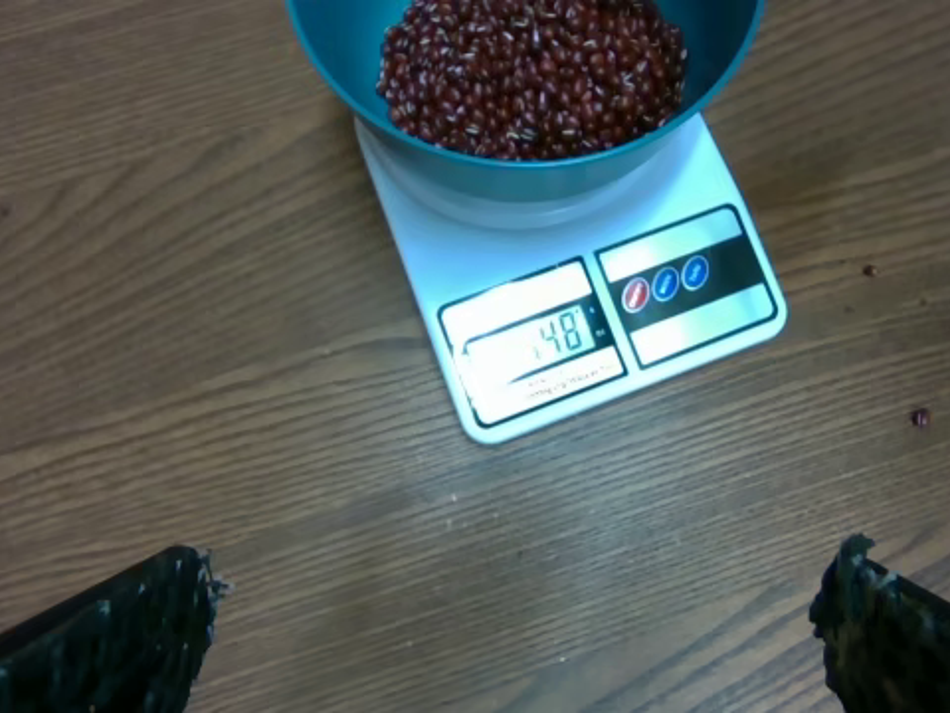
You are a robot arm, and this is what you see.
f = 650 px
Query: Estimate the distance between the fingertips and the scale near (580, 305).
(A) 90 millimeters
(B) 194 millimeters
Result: (B) 194 millimeters
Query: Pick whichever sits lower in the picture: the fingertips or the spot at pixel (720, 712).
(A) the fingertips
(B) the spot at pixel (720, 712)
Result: (B) the spot at pixel (720, 712)
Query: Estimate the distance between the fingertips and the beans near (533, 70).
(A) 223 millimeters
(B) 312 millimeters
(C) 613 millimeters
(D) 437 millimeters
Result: (A) 223 millimeters
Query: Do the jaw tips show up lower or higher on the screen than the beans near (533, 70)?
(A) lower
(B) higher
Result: (A) lower
